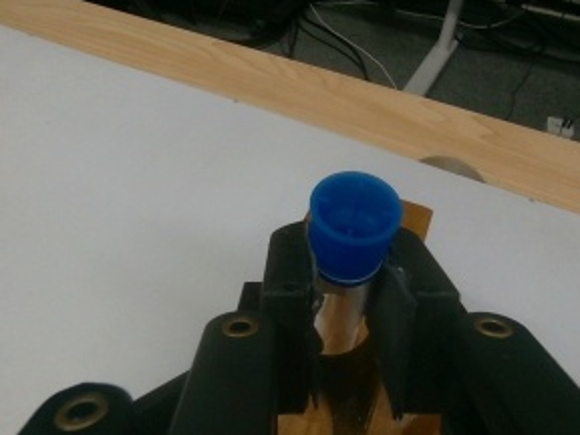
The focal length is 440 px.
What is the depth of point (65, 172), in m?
0.260
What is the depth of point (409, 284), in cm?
7.3
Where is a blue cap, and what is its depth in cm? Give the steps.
Location: (355, 204)
Edges: (351, 285), (358, 174)
Size in pixels = √((358 - 351)² + (285 - 174)²) = 111 px
True size ≈ 1.9 cm
Depth = focal length × true size / size in pixels = 440 × 1.9 / 111 = 7.5 cm
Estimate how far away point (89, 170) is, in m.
0.261
